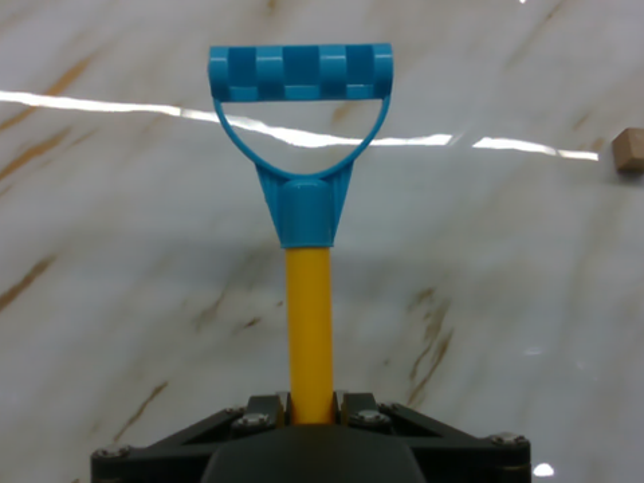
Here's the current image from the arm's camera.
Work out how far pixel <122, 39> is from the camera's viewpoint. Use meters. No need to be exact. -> Approximately 0.37m.
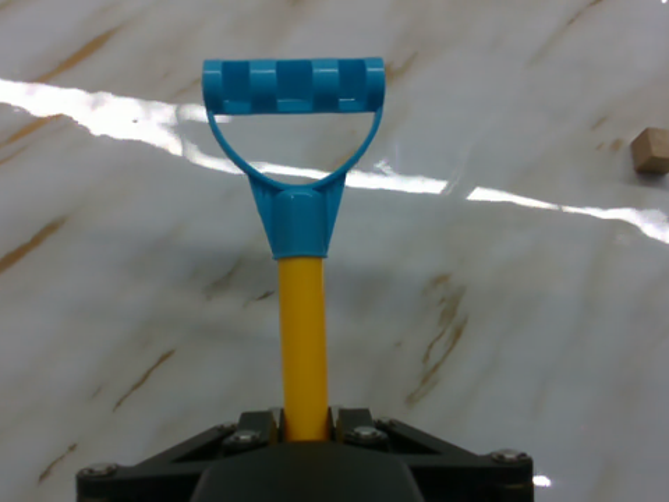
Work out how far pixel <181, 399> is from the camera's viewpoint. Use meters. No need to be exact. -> Approximately 0.30m.
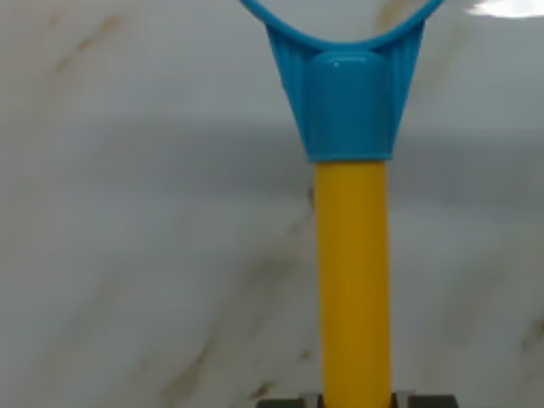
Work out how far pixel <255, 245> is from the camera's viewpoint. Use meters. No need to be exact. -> Approximately 0.32m.
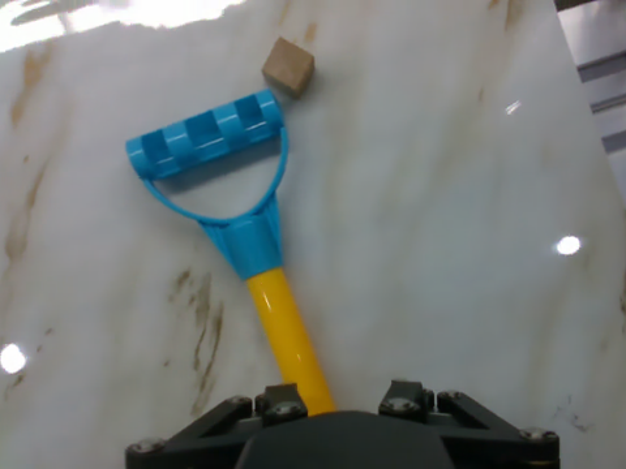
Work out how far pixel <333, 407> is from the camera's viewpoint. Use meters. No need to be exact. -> Approximately 0.28m.
